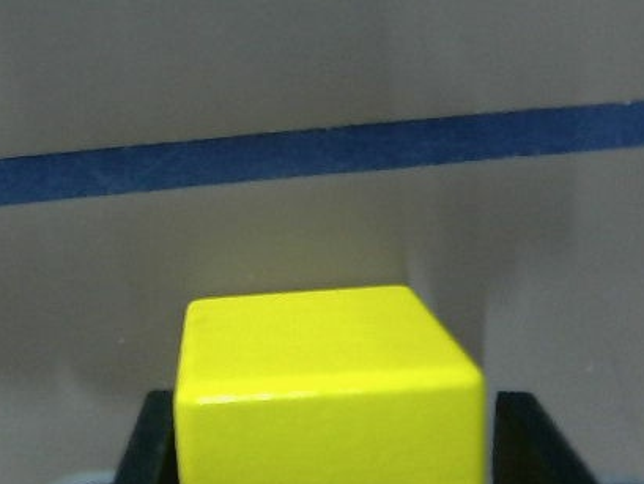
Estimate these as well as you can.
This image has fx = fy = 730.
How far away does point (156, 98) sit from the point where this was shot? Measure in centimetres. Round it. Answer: 15 cm
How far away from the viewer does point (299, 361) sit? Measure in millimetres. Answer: 124 mm
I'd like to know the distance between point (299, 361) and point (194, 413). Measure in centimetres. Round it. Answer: 2 cm
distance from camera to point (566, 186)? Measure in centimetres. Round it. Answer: 17 cm
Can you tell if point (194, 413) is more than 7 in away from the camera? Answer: no
